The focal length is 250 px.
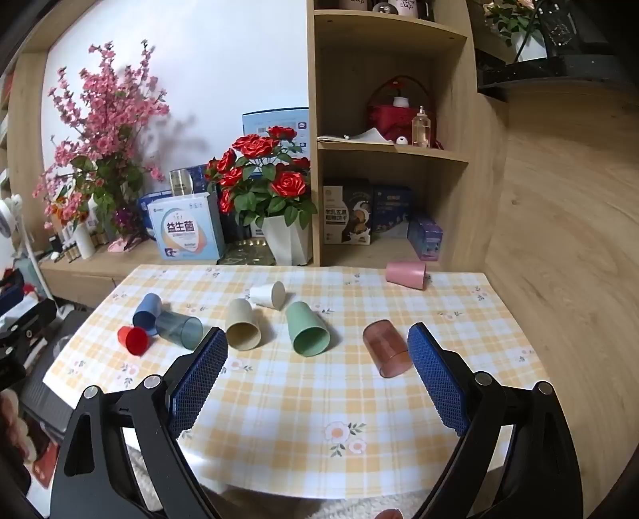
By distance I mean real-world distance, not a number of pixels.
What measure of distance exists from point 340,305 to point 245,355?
0.820ft

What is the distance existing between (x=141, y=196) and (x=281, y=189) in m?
0.965

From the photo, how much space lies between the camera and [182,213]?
758 mm

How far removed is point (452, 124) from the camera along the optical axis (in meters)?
0.576

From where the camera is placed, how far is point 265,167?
53.6 centimetres

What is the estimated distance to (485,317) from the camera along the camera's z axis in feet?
1.648

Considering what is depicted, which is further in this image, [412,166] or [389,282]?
[412,166]

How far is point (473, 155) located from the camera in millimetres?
513

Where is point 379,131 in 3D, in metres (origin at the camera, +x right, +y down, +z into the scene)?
(0.206, -0.433, 0.696)

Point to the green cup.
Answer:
[308,329]

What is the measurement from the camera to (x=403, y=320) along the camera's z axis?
1.721 feet

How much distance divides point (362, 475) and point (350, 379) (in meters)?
0.178

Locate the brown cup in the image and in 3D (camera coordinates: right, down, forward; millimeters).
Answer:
[386, 353], at (117, 145, 374)

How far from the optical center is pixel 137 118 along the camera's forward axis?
2.354 ft

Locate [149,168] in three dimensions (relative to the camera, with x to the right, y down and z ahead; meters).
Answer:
(-0.743, -0.434, 0.866)

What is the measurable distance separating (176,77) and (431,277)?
130.1 cm

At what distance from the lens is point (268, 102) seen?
803 mm

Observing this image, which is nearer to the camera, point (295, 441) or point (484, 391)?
point (484, 391)

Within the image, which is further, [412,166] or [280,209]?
[412,166]
